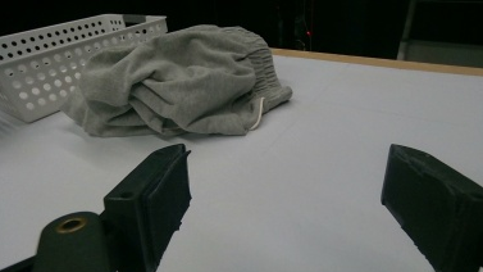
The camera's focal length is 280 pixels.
Q: Width across the garment located at 178,81, please. Tell me briefly.
A: The real-world width of the garment located at 178,81 is close to 11.8cm.
Q: Guess the length of the garment located at 178,81. Tell me briefly.
A: The overall length of the garment located at 178,81 works out to 23.2cm.
Q: Work out how far the basket located at 50,57 is from the camera's viewpoint. Tell me briefly.
A: The camera is separated from the basket located at 50,57 by 37.7cm.
